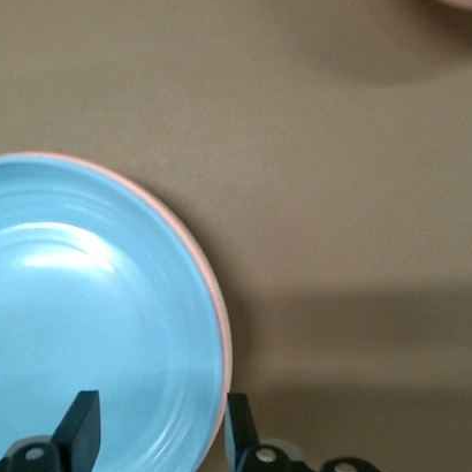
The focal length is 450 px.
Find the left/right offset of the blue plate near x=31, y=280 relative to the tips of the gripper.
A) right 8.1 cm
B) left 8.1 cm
B

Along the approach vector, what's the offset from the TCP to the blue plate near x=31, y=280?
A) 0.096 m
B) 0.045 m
A

